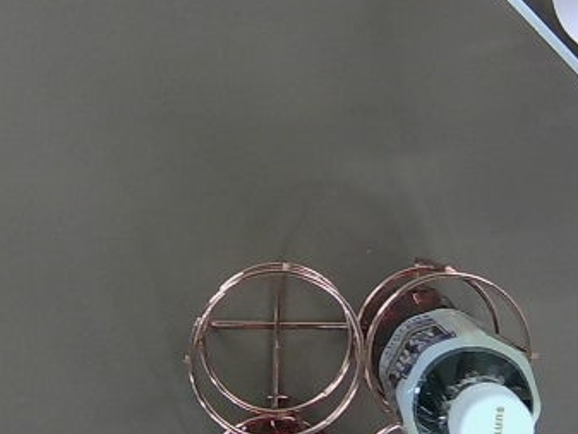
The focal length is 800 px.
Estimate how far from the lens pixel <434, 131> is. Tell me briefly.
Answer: 0.509m from the camera.
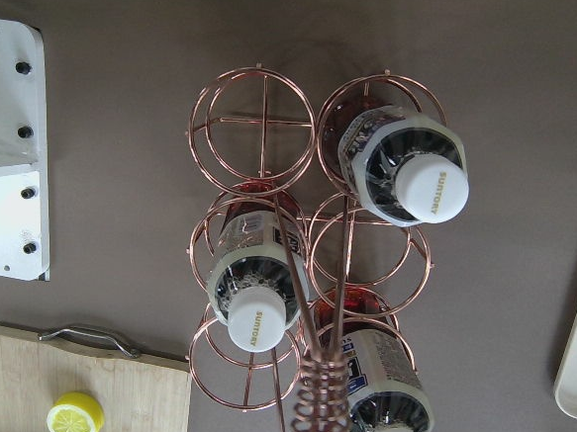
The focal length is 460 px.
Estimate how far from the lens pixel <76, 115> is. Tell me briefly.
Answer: 0.441m from the camera.
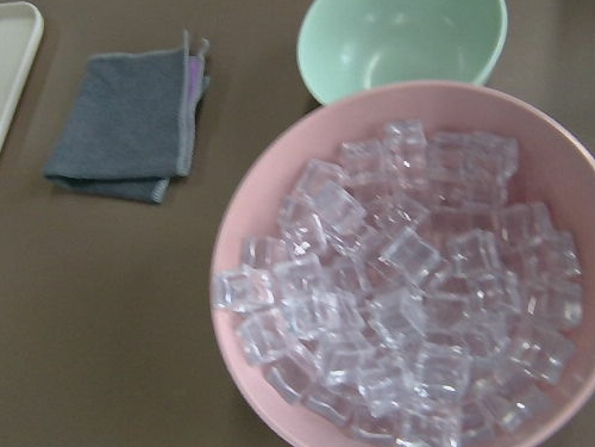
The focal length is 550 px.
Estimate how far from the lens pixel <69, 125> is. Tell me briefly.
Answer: 0.476m from the camera.
